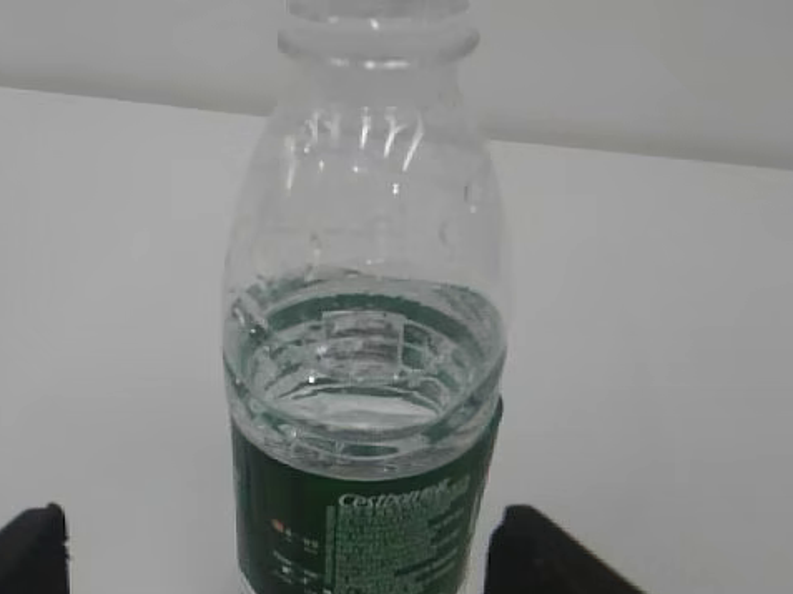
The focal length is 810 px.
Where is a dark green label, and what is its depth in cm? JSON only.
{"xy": [353, 558], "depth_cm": 17.7}
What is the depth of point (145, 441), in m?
0.286
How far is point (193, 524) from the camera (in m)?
0.257
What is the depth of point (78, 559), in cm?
24.7
